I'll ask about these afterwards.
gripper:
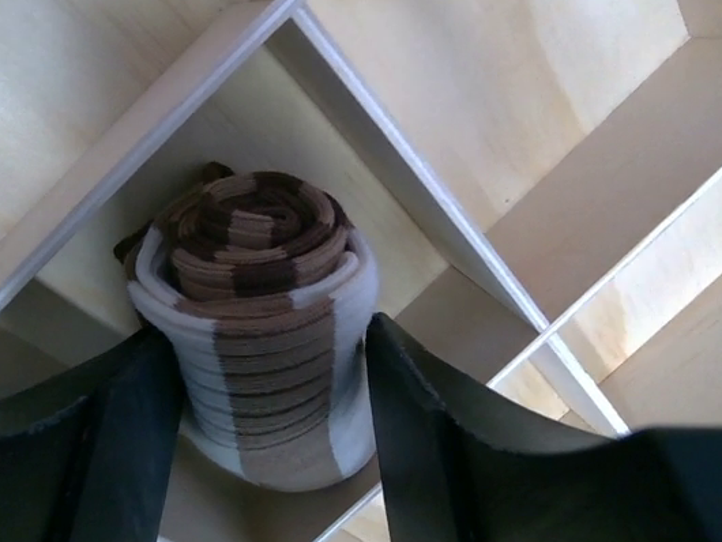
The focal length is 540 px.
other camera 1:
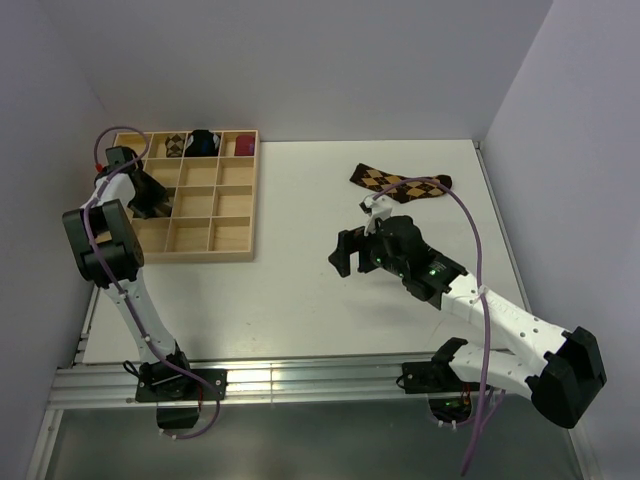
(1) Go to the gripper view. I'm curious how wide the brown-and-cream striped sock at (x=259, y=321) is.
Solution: That'd be about 5 centimeters.
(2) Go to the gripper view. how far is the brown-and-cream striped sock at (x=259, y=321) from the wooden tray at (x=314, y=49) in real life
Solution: I get 5 centimeters.
